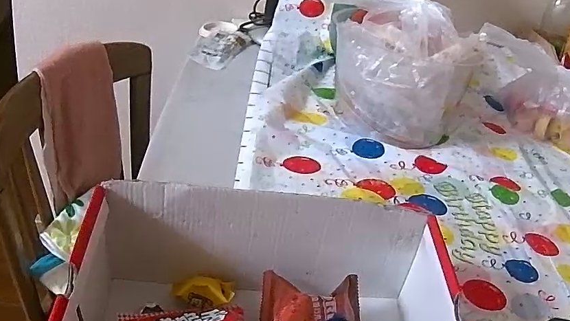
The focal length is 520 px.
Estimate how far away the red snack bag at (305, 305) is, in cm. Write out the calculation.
Physical size ≈ 7.8 cm
Opposite edges: (261, 310), (357, 301)
Apparent size = √((357 − 261)² + (310 − 301)²) = 96 px
Depth = focal length × physical size ÷ apparent size = 520 × 7.8 ÷ 96 = 42.2 cm
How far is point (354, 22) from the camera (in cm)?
69.6
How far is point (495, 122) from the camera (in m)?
0.822
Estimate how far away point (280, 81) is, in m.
0.765
